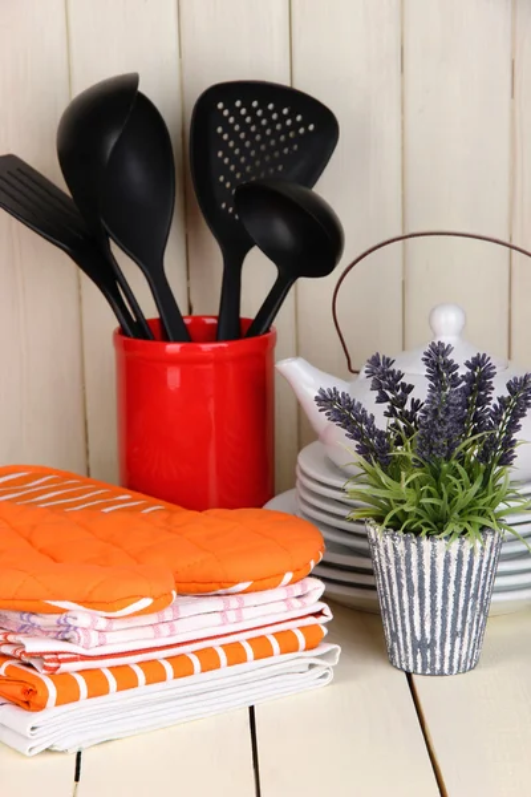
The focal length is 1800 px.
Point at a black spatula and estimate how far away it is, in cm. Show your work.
Position in the image: (246, 156)
Edges: (219, 339), (275, 84)
Apparent size = sqrt((275 - 219)**2 + (339 - 84)**2) = 261 px
Actual size ~ 21.6 cm
Distance from the camera = focal length * actual size / apparent size = 1800 * 21.6 / 261 = 149.0 cm
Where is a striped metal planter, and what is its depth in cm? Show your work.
Position in the image: (433, 598)
Edges: (424, 538), (445, 674)
Apparent size = sqrt((445 - 424)**2 + (674 - 538)**2) = 138 px
Actual size ~ 9.4 cm
Distance from the camera = focal length * actual size / apparent size = 1800 * 9.4 / 138 = 122.6 cm
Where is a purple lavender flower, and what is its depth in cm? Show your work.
Position in the image: (441, 405)
Edges: (438, 458), (442, 343)
Apparent size = sqrt((442 - 438)**2 + (458 - 343)**2) = 115 px
Actual size ~ 7.7 cm
Distance from the camera = focal length * actual size / apparent size = 1800 * 7.7 / 115 = 120.5 cm
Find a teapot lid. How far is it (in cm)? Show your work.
Position in the image: (446, 334)
Edges: (394, 357), (506, 360)
Apparent size = sqrt((506 - 394)**2 + (360 - 357)**2) = 112 px
Actual size ~ 8.4 cm
Distance from the camera = focal length * actual size / apparent size = 1800 * 8.4 / 112 = 135.0 cm
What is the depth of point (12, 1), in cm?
152.7
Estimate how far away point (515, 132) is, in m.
1.551
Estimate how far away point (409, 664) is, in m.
1.253
